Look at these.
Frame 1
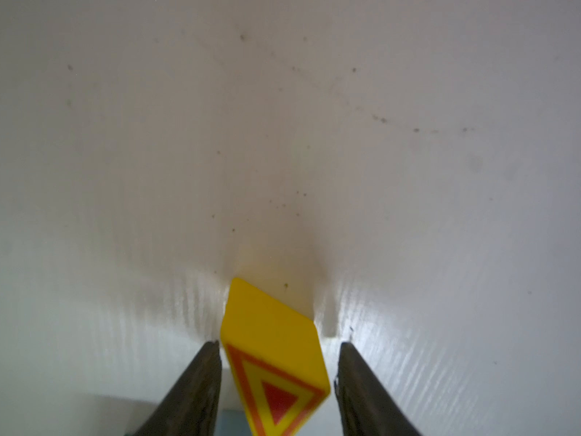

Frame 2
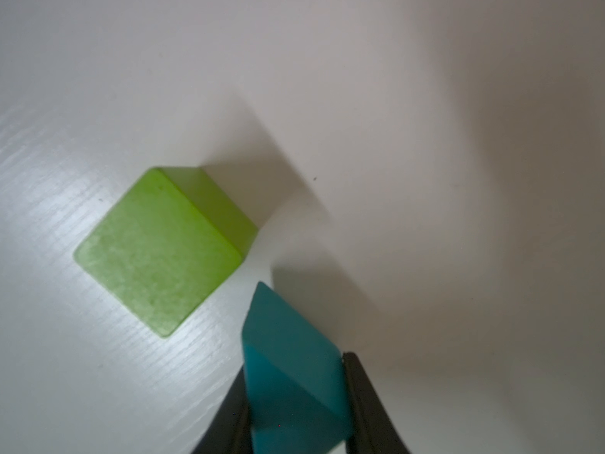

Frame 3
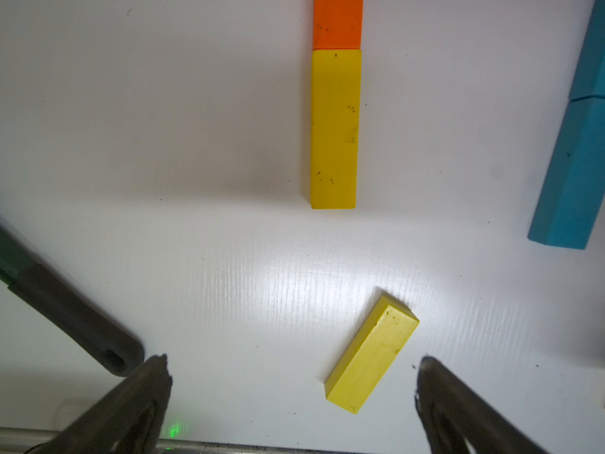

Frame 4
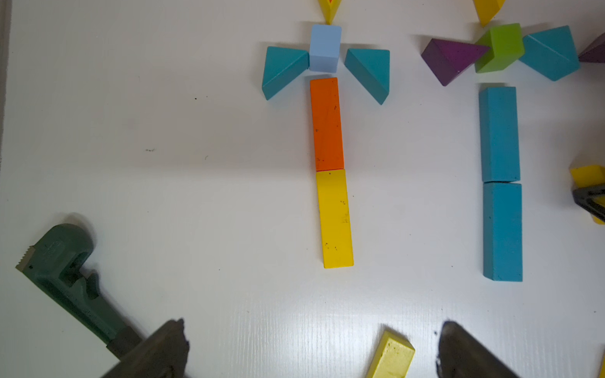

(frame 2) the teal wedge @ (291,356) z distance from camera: 7.3 centimeters
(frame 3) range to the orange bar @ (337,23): 14.9 centimeters
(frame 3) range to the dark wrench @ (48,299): 17.6 centimeters
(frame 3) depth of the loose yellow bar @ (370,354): 19.4 centimeters
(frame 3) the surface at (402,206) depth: 18.6 centimeters
